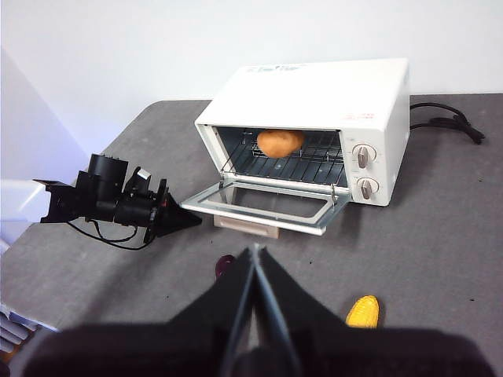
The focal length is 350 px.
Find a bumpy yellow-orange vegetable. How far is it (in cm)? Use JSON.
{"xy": [363, 312], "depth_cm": 50.8}
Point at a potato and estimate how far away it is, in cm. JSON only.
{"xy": [280, 141], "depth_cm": 65.6}
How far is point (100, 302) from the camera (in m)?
0.699
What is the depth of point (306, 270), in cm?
62.3
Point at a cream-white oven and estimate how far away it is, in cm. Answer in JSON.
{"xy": [314, 87], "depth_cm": 64.7}
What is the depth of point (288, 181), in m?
0.709
